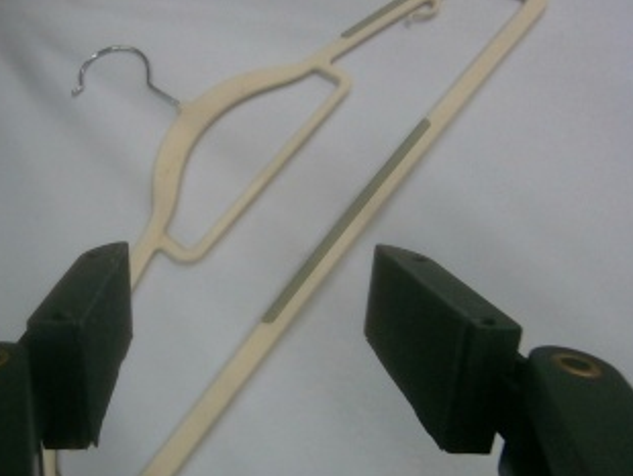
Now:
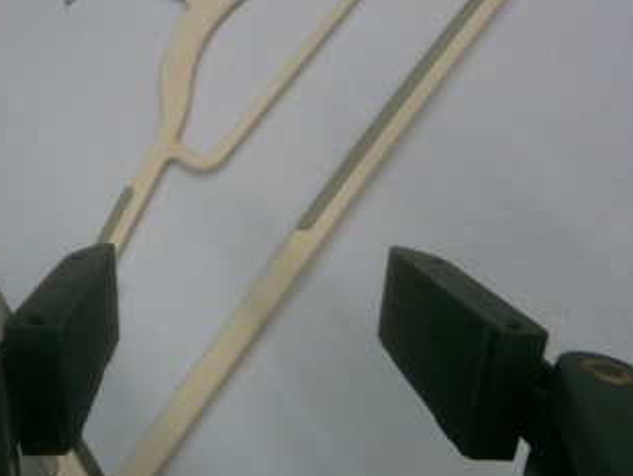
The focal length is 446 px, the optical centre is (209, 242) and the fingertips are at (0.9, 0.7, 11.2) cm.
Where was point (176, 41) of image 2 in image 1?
[168, 143]
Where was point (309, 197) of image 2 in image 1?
[274, 292]
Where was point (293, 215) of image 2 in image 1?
[258, 309]
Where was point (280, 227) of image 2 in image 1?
[248, 318]
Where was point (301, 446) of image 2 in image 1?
out of view
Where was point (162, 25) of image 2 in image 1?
[156, 127]
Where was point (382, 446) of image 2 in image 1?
out of view
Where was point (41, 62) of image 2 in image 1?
[48, 147]
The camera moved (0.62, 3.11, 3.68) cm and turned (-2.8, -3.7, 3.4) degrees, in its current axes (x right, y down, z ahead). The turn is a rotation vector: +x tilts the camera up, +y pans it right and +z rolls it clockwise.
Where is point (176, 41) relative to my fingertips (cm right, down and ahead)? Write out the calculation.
In image 1: (168, 143)
Lens distortion: small
Corrected for the turn = (168, 143) rotated by (2.8, 3.7, -3.4) degrees = (190, 122)
Disparity in y = 122 − 41 = 81 px
Pixels from centre = 122 − 242 = -120 px
Depth = (focal length × move down − pixels from centre × move ahead) / disparity = (446 × 3.11 − (-120) × 3.68) / 81 = (1387.06 − (-441.6)) / 81 = 1828.66 / 81 = 22.6 cm
Right of the camera = (x − centre x) × depth / focal length = (176 − 209) × 22.6 / 446 = -1.7 cm
Down from the camera = (y − centre y) × depth / focal length = (41 − 242) × 22.6 / 446 = -10.2 cm
Offset = (right, down, depth) − fingertips = (-1.7, -10.2, 22.6) − (0.9, 0.7, 11.2) = (-2.6, -10.9, 11.4) cm
Is that point where the fingertips would close? no
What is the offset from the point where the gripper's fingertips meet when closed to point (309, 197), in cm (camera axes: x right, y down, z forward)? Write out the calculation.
In image 1: (274, 292)
Lens distortion: small
Corrected for the turn = (274, 292) rotated by (2.8, 3.7, -3.4) degrees = (306, 266)
Disparity in y = 266 − 197 = 69 px
Pixels from centre = 266 − 242 = 24 px
Depth = (focal length × move down − pixels from centre × move ahead) / disparity = (446 × 3.11 − 24 × 3.68) / 69 = (1387.06 − 88.32) / 69 = 1298.74 / 69 = 18.8 cm
Right of the camera = (x − centre x) × depth / focal length = (309 − 209) × 18.8 / 446 = 4.2 cm
Down from the camera = (y − centre y) × depth / focal length = (197 − 242) × 18.8 / 446 = -1.9 cm
Offset = (right, down, depth) − fingertips = (4.2, -1.9, 18.8) − (0.9, 0.7, 11.2) = (3.3, -2.6, 7.6) cm
Is that point where the fingertips would close? no
